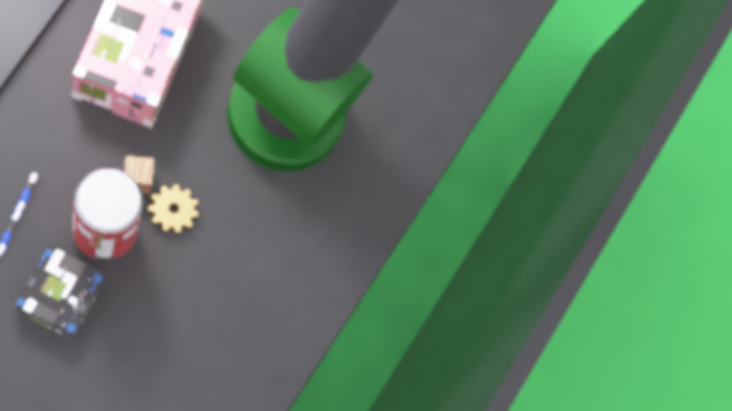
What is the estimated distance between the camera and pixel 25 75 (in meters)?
1.466

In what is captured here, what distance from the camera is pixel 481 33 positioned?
1632 mm

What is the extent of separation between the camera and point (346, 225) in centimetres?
150.2

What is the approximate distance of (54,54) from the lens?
1484 millimetres

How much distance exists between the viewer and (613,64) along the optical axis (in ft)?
7.044

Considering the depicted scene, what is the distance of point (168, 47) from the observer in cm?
145.0

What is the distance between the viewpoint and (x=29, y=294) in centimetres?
135.4

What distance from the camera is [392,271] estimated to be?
7.519 feet

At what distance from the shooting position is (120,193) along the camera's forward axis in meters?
1.331
